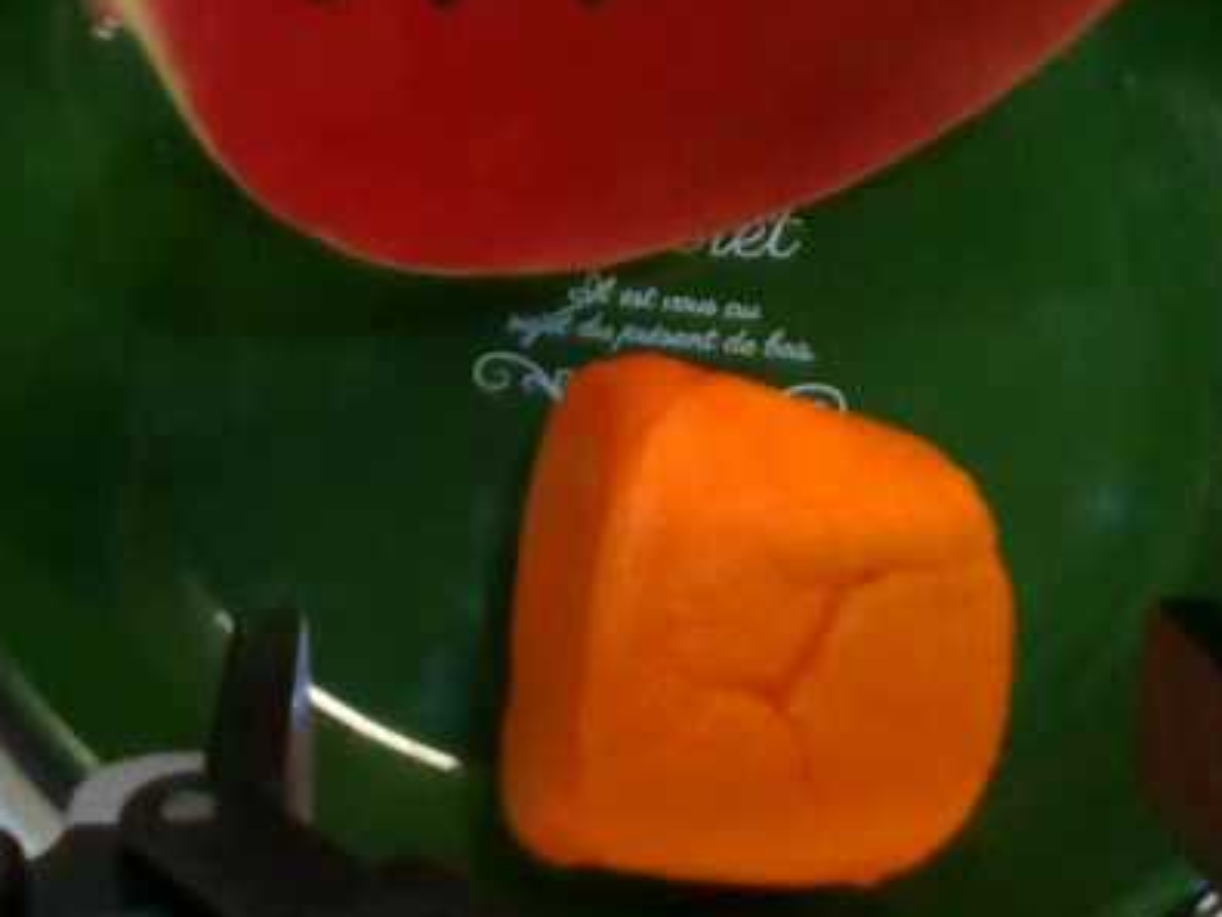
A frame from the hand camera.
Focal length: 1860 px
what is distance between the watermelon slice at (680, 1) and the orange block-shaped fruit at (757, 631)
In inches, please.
3.0 inches.

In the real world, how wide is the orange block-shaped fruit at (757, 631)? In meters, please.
0.061 meters.

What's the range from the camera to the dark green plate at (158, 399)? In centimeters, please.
26.9 centimeters.

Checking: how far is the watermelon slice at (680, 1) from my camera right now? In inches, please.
9.0 inches.

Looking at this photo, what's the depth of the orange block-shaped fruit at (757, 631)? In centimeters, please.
20.7 centimeters.

